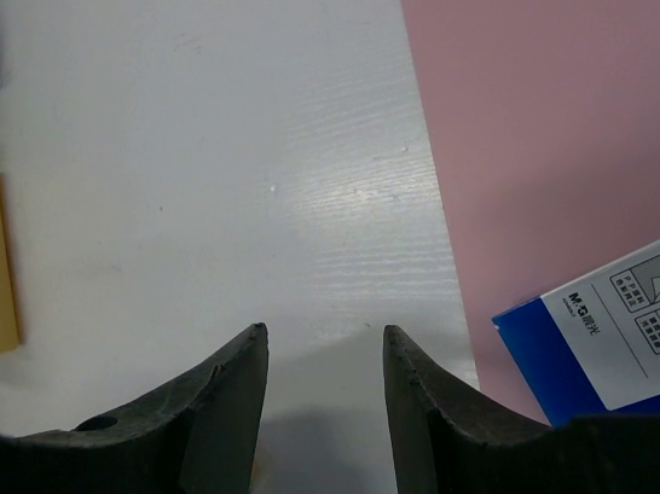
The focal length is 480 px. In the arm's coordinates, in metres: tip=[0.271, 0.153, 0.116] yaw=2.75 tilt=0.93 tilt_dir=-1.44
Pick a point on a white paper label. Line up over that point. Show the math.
White paper label: pixel (635, 320)
Going straight down, the gripper lands at: (449, 295)
Error right in the picture ≈ 0.080 m
Error up in the picture ≈ -0.002 m
Picture right, in the arm's axes = (cos(yaw), sin(yaw)) = (cos(2.75), sin(2.75)) = (-0.924, 0.382)
Picture up, in the arm's axes = (-sin(yaw), cos(yaw)) = (-0.382, -0.924)
Move = error right × picture right + error up × picture up = 0.080 × (-0.924, 0.382) + (-0.002) × (-0.382, -0.924) = (-0.073, 0.032) m
Target = tip + move = (0.271, 0.153) + (-0.073, 0.032) = (0.198, 0.185) m
Length of the move = √((-0.073)² + 0.032²) = 0.080 m
Lined up to begin with (within 0.02 m)? 0.080 ≥ 0.02, so no
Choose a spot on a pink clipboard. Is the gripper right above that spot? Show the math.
Pink clipboard: pixel (569, 100)
Going straight down, the gripper lands at: (449, 295)
Error right in the picture ≈ 0.052 m
Error up in the picture ≈ 0.086 m
Picture right, in the arm's axes = (cos(yaw), sin(yaw)) = (cos(2.75), sin(2.75)) = (-0.924, 0.382)
Picture up, in the arm's axes = (-sin(yaw), cos(yaw)) = (-0.382, -0.924)
Move = error right × picture right + error up × picture up = 0.052 × (-0.924, 0.382) + 0.086 × (-0.382, -0.924) = (-0.081, -0.060) m
Target = tip + move = (0.271, 0.153) + (-0.081, -0.060) = (0.190, 0.093) m
Length of the move = √((-0.081)² + (-0.060)²) = 0.101 m
Lined up (within 0.02 m)? 0.101 ≥ 0.02, so no
